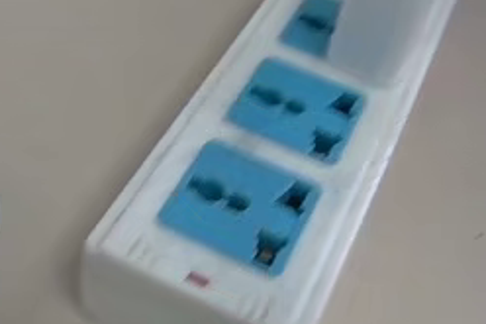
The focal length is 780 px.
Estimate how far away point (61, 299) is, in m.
0.212
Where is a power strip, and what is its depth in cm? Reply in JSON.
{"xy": [216, 258], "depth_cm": 19.3}
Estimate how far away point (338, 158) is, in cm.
21.6
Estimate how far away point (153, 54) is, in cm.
27.7
